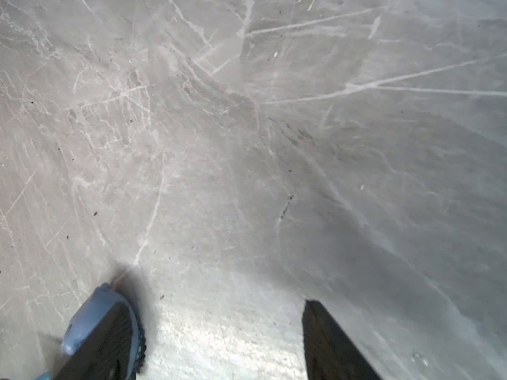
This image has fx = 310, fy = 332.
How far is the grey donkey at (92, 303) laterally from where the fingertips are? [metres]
Roughly 0.065 m to the left.
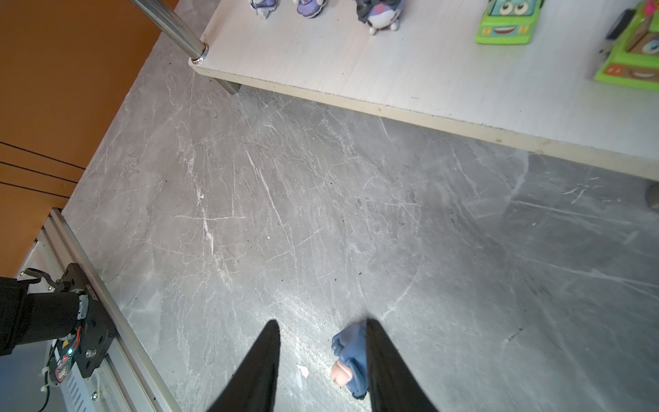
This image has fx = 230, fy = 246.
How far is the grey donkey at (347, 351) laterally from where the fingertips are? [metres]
Roughly 0.018 m to the right.
